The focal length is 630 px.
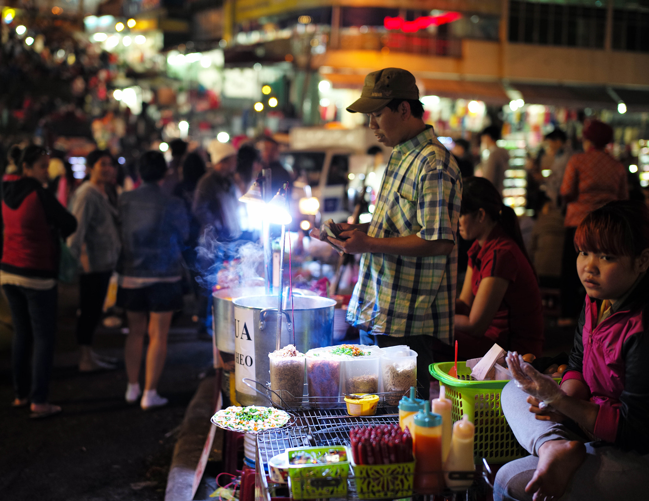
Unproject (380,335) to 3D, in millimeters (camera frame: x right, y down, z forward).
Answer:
(278, 423, 3129)

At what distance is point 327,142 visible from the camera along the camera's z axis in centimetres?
1396

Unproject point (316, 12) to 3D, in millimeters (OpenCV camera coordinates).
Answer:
(-295, -8687, 22859)

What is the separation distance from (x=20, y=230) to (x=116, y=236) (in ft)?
5.09

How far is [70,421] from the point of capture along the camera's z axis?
17.3 ft

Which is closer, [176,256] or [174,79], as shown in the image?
[176,256]

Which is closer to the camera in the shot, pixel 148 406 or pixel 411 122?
pixel 411 122

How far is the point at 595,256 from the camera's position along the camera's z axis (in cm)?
223

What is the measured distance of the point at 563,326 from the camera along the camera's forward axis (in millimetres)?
8078

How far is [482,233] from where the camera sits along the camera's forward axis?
12.2 ft

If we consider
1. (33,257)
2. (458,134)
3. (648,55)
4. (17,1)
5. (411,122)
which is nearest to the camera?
(411,122)

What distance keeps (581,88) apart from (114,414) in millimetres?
23306

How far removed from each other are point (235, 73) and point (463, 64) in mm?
8735

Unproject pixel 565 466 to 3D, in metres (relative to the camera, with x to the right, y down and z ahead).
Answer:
(0.79, 0.71, 2.05)

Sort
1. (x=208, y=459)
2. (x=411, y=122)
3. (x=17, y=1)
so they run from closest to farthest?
(x=411, y=122)
(x=208, y=459)
(x=17, y=1)

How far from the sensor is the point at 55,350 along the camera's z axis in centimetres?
722

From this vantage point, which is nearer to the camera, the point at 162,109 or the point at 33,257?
the point at 33,257

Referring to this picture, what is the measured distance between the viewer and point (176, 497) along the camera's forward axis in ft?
12.7

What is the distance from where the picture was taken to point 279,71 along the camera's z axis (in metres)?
24.6

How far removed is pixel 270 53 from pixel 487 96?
7.79m

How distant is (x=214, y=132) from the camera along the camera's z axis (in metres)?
26.5

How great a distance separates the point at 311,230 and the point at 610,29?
1019 inches

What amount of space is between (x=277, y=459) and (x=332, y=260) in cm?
660
